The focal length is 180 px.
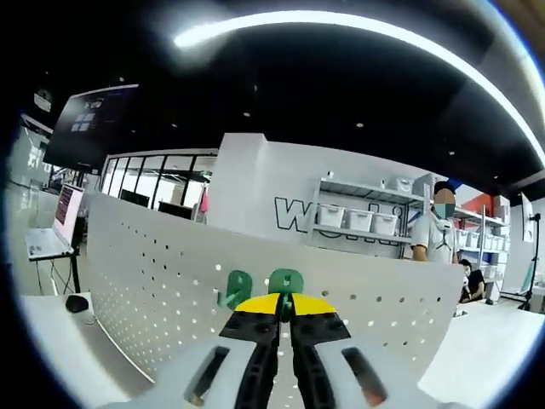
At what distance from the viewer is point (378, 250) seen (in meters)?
2.26

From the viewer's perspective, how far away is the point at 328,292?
0.463ft

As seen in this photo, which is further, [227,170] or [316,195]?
[227,170]

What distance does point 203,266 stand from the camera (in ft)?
0.54

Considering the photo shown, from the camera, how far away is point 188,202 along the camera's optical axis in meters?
3.56

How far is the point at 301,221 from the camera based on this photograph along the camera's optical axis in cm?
257.4

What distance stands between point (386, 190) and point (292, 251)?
2.26m

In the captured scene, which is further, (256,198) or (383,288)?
(256,198)

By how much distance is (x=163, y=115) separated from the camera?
2617 mm

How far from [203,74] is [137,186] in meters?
4.08

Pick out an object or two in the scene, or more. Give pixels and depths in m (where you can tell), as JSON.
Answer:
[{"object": "standing person", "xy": [438, 239]}, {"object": "white perforated mounting plate", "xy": [153, 273], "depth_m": 0.179}]

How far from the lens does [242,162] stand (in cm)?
272.8

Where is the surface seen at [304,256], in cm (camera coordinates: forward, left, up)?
(15.0, -1.9, -4.1)

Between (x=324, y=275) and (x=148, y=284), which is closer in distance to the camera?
(x=324, y=275)

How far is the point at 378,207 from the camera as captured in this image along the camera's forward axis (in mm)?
2496

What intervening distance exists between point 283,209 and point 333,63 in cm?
207.7

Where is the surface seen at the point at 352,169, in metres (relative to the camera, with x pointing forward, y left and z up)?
(2.602, -1.090, 0.617)

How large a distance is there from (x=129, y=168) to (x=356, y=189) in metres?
6.34
